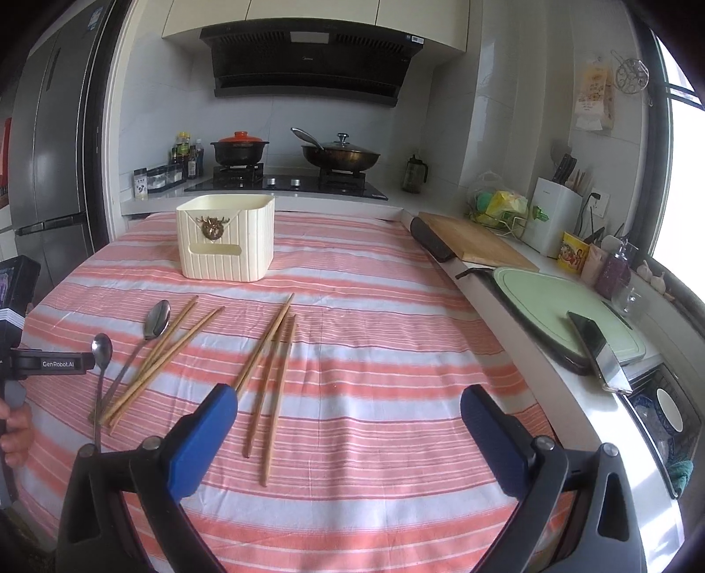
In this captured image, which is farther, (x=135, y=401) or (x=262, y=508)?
(x=135, y=401)

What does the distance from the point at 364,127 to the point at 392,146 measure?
181mm

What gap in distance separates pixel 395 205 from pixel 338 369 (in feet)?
2.34

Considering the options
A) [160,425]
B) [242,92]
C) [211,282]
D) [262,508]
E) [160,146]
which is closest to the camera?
[262,508]

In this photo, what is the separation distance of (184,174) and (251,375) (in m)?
1.22

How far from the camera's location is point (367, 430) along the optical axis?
239 mm

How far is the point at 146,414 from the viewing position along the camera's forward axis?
20.0cm

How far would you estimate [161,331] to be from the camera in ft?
0.97

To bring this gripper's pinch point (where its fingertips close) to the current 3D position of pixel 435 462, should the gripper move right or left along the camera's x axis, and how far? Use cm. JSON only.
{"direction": "right", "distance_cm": 8.0}

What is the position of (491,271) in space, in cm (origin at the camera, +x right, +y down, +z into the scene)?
(26.0, -6.1, 43.9)

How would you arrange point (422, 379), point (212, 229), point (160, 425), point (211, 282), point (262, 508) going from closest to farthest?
point (262, 508), point (160, 425), point (422, 379), point (212, 229), point (211, 282)

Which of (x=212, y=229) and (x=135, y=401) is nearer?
(x=135, y=401)

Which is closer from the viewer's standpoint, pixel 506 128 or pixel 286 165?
pixel 506 128

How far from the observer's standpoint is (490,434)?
0.08 m

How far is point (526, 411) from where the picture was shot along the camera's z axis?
0.26 metres

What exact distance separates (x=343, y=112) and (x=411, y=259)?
100.2 cm

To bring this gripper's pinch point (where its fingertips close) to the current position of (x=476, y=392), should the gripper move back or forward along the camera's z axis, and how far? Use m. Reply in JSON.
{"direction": "back", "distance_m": 0.031}

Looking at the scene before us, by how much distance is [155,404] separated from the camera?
0.697ft

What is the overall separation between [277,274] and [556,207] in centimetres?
84.0

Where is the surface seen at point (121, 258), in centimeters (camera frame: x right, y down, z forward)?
(-51.1, -10.4, 44.5)

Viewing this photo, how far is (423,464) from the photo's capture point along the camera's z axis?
0.689ft

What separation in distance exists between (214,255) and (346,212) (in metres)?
0.52

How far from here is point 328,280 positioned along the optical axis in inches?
18.49

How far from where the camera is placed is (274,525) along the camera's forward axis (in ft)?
0.48

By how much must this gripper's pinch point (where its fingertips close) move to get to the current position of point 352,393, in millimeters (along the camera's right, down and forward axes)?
(4, 57, 146)

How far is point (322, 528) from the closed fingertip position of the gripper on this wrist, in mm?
134

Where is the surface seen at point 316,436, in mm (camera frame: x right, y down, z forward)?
(-29, 121, 228)
